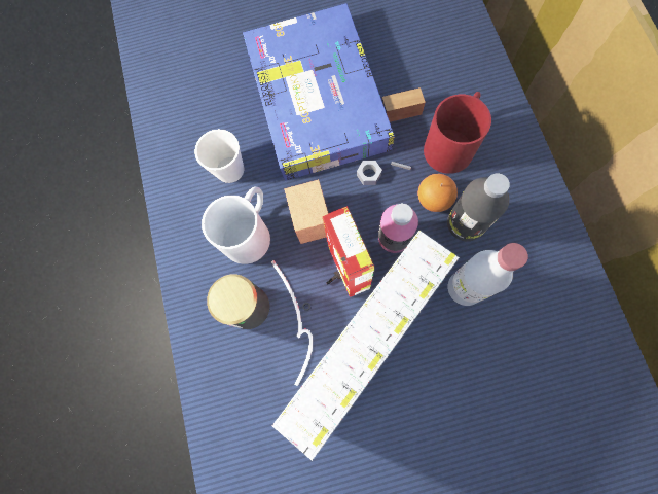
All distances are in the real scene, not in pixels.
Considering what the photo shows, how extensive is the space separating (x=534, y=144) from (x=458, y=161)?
0.167 meters

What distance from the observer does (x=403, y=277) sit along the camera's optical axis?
0.532m

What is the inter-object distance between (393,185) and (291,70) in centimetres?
27.8

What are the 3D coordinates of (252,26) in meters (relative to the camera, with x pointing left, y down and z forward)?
(0.155, -0.446, 0.890)

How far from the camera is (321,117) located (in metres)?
0.768

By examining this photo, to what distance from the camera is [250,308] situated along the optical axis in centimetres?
63.5

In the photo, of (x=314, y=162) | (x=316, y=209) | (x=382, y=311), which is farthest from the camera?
(x=314, y=162)

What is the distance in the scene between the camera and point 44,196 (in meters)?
1.508

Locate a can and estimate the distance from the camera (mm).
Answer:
(238, 302), 638 mm

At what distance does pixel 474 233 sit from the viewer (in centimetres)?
70.5

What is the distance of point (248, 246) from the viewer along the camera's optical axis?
2.241 feet

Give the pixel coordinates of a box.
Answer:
(307, 210)

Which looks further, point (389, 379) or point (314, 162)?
point (314, 162)

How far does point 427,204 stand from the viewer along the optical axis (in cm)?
73.3

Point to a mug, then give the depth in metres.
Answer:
(458, 127), 0.789 metres

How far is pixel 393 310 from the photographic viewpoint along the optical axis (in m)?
0.523

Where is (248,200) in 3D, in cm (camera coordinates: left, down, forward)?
(12.8, -7.4, 69.7)

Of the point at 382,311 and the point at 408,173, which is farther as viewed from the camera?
the point at 408,173

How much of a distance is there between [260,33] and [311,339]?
56.5 cm

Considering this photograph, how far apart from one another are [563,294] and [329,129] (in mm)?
479
